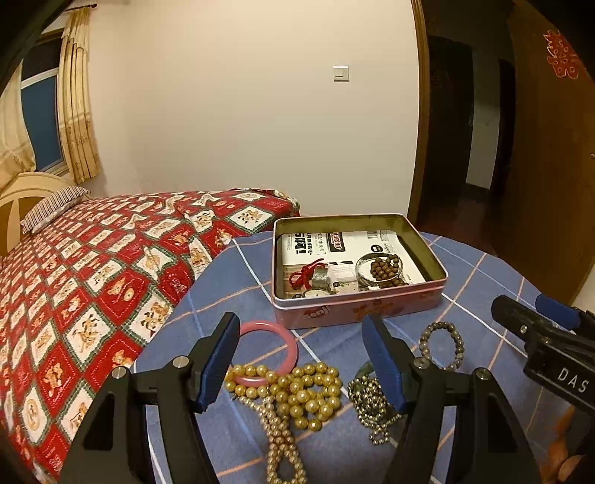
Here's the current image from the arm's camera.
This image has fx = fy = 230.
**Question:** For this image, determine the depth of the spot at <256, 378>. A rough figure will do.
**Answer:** 178 millimetres

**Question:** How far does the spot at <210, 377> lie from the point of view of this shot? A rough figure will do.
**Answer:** 71 millimetres

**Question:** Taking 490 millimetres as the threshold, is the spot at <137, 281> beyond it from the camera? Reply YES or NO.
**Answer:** NO

